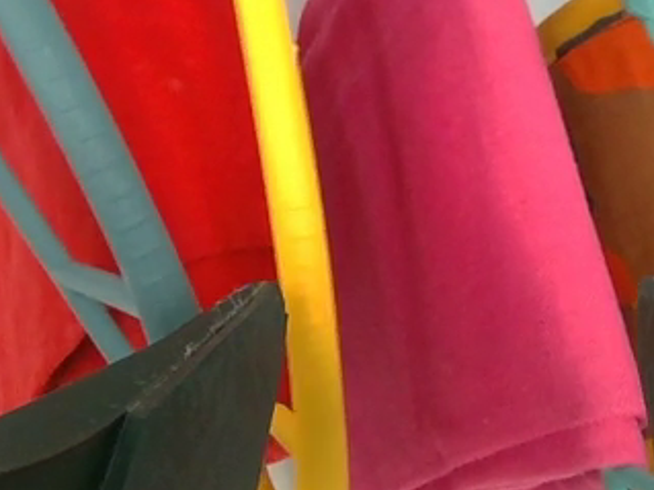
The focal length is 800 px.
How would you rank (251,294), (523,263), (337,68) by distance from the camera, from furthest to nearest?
(337,68) > (523,263) > (251,294)

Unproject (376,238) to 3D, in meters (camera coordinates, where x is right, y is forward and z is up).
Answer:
(0.022, 0.352, 0.003)

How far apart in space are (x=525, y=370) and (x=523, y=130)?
3.39 inches

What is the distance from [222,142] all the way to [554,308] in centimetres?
11.5

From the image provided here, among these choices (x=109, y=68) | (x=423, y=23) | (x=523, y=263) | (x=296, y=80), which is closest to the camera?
(x=296, y=80)

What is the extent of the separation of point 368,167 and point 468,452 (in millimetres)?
143

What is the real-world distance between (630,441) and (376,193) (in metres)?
0.161

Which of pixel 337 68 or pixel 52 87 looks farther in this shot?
pixel 337 68

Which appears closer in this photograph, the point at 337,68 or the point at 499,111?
the point at 499,111

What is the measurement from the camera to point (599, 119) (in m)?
0.335

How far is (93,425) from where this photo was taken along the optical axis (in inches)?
3.42

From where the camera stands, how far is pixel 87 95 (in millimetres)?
153

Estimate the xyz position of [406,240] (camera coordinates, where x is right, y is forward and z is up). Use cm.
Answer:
(3.3, 32.2, 0.2)

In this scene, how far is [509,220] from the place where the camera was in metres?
0.269

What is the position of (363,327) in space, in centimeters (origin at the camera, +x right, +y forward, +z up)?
(1.7, 35.9, -3.6)

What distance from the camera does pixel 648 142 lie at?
1.035ft

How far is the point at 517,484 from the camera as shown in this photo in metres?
0.260

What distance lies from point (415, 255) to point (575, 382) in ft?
0.305

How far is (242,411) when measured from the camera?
128 mm

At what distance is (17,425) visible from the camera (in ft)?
0.291

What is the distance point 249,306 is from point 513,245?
0.506 ft

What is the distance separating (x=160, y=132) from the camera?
22.5 cm
